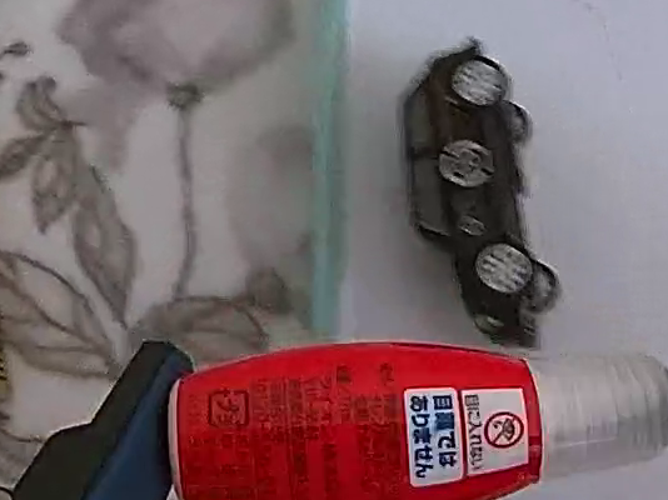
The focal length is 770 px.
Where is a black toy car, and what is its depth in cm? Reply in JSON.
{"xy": [460, 120], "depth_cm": 17.8}
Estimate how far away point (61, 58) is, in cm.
20.8
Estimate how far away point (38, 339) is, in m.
0.180
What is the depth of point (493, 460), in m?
0.095
